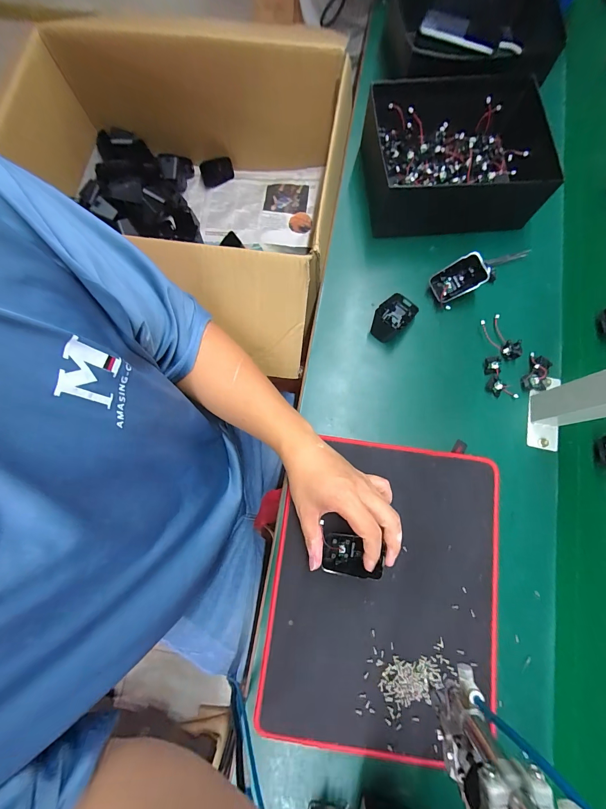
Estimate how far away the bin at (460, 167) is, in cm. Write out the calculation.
Edges: (361, 159), (559, 160)
True size: about 29.7 cm
Apparent size = sqrt((559 - 361)^2 + (160 - 159)^2) = 198 px
Focal length: about 330 px
Distance from the camera = focal length * true size / apparent size = 330 * 29.7 / 198 = 49.5 cm
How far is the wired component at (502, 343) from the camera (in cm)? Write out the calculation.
Edges: (482, 319), (514, 360)
True size: about 7.4 cm
Apparent size = sqrt((514 - 482)^2 + (360 - 319)^2) = 52 px
Distance from the camera = focal length * true size / apparent size = 330 * 7.4 / 52 = 47.0 cm
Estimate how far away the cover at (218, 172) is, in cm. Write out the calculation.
Edges: (200, 177), (233, 167)
True size: about 7.2 cm
Apparent size = sqrt((233 - 200)^2 + (177 - 167)^2) = 34 px
Distance from the camera = focal length * true size / apparent size = 330 * 7.2 / 34 = 69.9 cm
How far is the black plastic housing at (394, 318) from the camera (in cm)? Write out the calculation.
Edges: (409, 299), (375, 338)
True size: about 7.4 cm
Apparent size = sqrt((409 - 375)^2 + (338 - 299)^2) = 52 px
Distance from the camera = focal length * true size / apparent size = 330 * 7.4 / 52 = 47.0 cm
